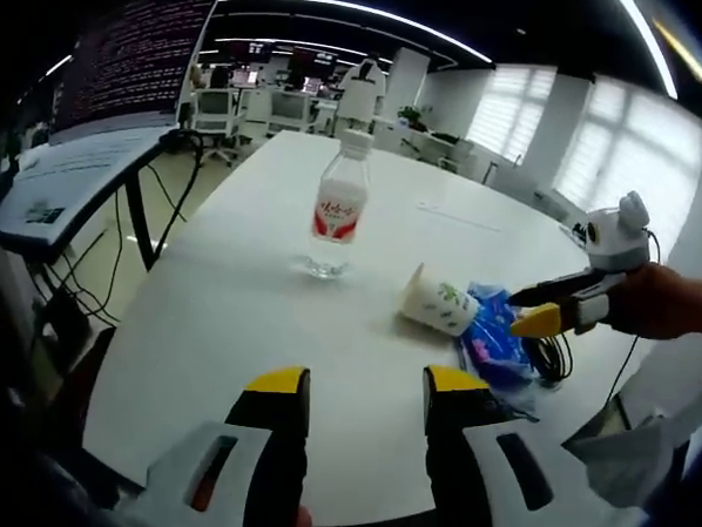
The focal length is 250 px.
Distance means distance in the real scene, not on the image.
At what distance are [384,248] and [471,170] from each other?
3388 mm

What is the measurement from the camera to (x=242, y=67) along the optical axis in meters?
2.308

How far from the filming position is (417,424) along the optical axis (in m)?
0.190

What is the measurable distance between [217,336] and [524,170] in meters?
3.851

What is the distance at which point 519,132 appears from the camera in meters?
2.769

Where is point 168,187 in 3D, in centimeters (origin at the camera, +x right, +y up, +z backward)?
(-175.9, 71.3, -182.5)

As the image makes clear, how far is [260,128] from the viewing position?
3.975 metres

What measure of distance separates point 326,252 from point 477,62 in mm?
5864

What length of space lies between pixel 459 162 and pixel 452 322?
3.416 meters

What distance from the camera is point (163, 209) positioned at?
62.16 inches

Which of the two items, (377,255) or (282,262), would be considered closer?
(282,262)

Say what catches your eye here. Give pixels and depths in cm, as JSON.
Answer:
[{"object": "blue tissue pack", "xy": [495, 339], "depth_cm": 25.7}]

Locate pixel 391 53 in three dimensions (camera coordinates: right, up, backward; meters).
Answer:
(0.936, 5.403, -4.639)

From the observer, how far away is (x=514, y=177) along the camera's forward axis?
1705 mm

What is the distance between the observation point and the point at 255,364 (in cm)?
20.4

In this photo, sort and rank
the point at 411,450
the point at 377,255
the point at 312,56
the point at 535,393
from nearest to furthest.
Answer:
the point at 411,450, the point at 535,393, the point at 377,255, the point at 312,56

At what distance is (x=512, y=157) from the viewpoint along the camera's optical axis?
9.688ft
